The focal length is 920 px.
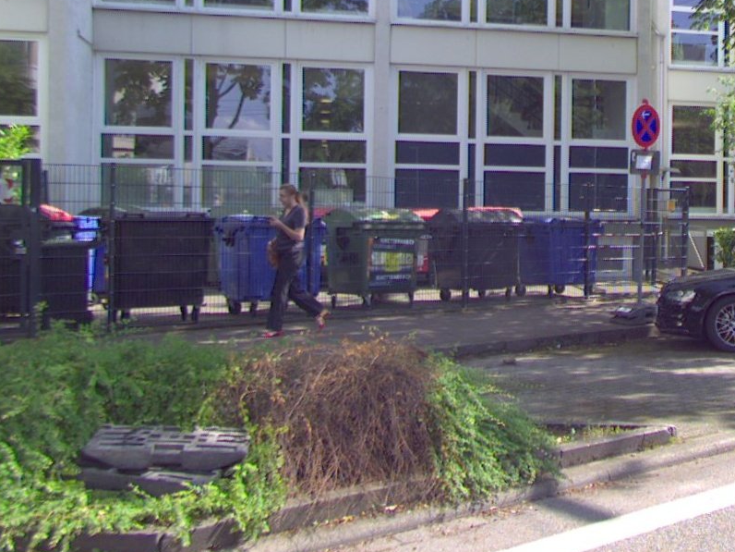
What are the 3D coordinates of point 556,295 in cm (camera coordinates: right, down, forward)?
(317, 33, 1514)

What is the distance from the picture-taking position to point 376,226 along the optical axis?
1322 cm

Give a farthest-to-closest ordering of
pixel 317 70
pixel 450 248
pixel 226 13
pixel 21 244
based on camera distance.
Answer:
pixel 317 70
pixel 226 13
pixel 450 248
pixel 21 244

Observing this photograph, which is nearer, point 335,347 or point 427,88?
point 335,347

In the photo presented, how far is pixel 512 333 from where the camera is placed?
1123 centimetres

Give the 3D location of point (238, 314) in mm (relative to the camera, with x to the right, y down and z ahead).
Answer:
(-1661, 482, 12721)

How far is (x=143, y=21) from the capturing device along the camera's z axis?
17.7 meters

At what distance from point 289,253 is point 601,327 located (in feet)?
13.4

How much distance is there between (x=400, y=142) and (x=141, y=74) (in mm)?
6555

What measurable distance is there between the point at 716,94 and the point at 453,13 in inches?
291

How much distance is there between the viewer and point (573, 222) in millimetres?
14836

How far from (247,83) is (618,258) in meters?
9.77

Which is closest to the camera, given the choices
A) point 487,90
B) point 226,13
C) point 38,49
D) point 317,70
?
point 38,49

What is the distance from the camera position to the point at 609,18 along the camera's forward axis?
1850 cm

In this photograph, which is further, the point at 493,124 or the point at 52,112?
the point at 493,124

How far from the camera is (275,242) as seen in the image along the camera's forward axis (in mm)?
11477

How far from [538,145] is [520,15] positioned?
3439mm

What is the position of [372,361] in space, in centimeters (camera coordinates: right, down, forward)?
(9, 88, 1003)

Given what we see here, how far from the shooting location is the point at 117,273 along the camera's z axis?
446 inches

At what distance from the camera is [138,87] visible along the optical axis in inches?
897

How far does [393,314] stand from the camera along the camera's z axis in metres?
13.0

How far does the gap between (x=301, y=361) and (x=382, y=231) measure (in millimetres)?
3977
